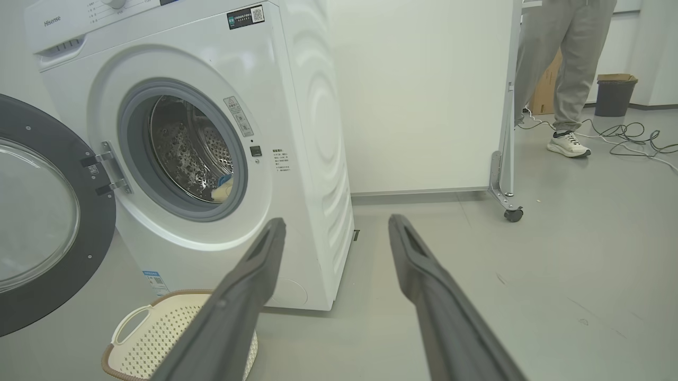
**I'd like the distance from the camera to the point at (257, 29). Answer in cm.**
43.1 cm

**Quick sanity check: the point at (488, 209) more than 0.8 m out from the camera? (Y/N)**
Y

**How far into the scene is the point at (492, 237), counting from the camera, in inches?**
36.6 in

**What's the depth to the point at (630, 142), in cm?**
163.5 cm

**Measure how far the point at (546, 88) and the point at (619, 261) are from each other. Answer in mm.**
2457 mm

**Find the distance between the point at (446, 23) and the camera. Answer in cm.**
93.2 cm

